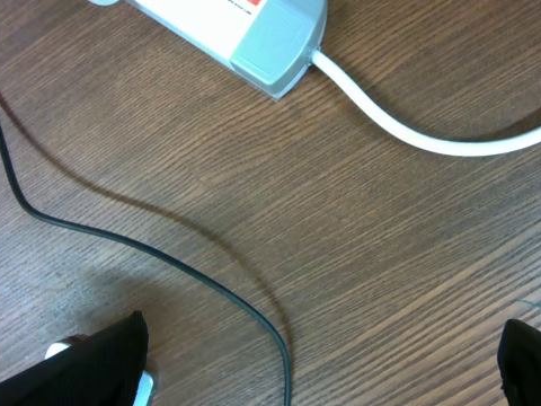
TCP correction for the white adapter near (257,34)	Left: 36 mm, up: 72 mm
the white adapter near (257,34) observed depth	197 mm
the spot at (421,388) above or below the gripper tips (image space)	Below
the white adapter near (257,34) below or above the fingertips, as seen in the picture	Above
